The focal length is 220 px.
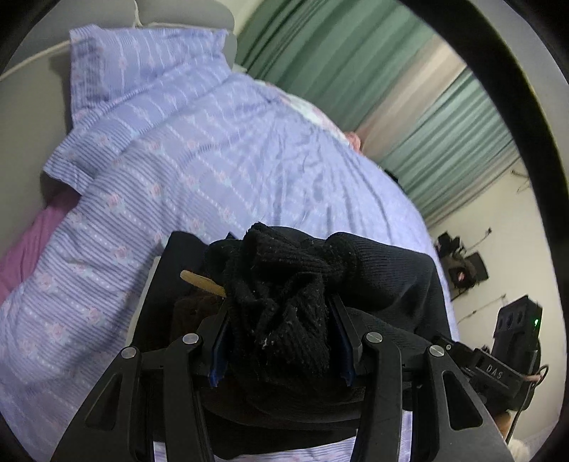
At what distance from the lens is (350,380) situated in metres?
0.064

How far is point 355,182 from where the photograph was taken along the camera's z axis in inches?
37.12

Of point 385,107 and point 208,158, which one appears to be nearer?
point 208,158

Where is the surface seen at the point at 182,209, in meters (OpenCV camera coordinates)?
(-0.152, -0.046, 0.308)

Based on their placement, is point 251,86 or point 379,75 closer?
point 251,86

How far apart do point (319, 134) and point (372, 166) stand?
482 mm

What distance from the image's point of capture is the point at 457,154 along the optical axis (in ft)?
5.722

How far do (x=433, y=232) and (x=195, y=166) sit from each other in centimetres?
327.0

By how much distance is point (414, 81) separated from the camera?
1.332m

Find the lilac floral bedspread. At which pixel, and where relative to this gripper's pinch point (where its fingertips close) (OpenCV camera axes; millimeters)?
(221, 171), offset (-112, -163, 250)

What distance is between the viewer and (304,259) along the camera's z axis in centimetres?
10.9

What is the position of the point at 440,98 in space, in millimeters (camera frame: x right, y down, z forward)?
(1561, -1390, 1368)

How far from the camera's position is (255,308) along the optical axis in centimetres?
9.3

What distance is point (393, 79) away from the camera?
1.399m

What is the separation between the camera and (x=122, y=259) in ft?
0.751

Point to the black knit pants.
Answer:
[285,302]

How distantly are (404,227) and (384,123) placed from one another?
1331 mm

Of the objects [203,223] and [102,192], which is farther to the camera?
[203,223]

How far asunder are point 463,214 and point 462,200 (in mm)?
261
